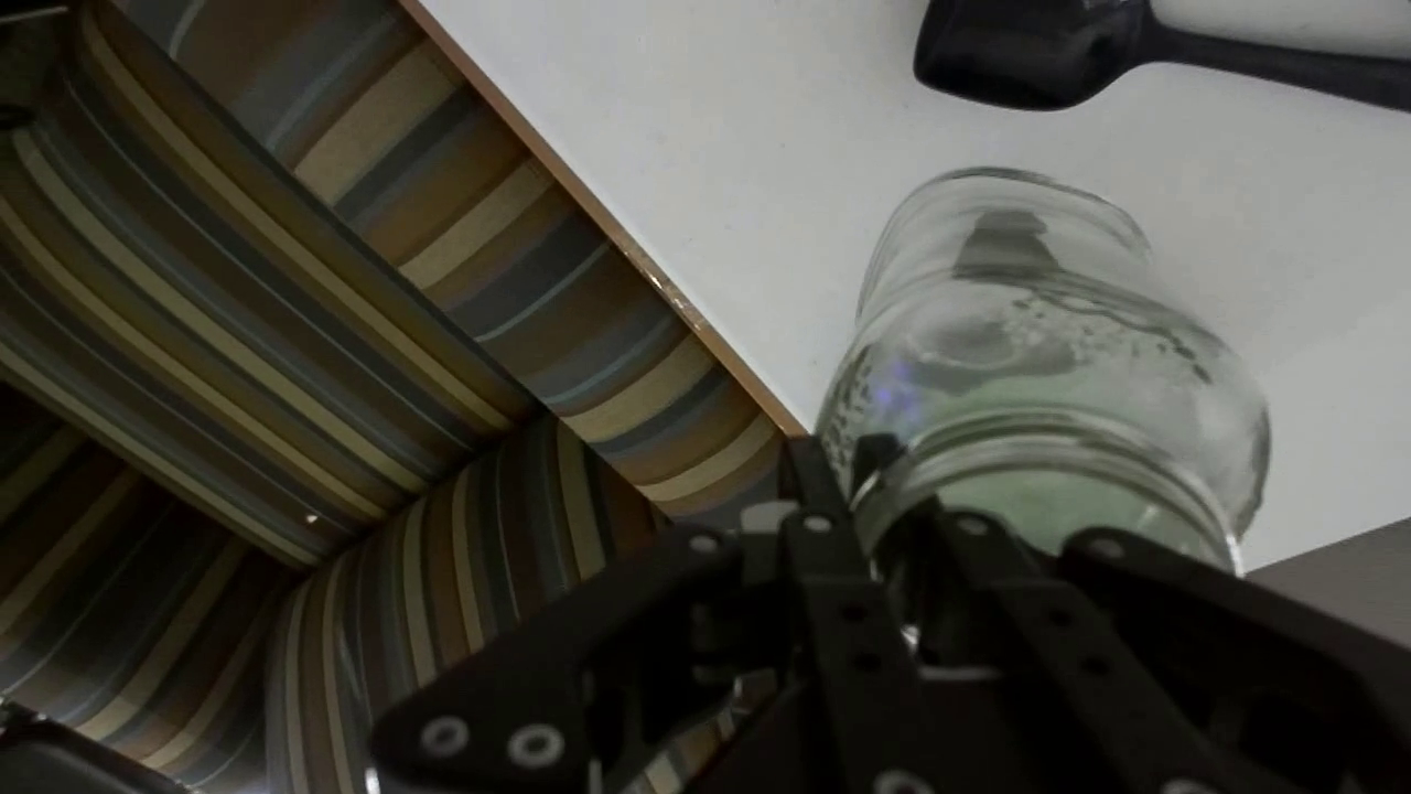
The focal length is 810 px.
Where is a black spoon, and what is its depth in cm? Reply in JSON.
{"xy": [1016, 53], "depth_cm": 28.6}
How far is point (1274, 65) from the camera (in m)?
0.30
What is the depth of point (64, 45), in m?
0.61
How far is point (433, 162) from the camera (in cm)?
40.2
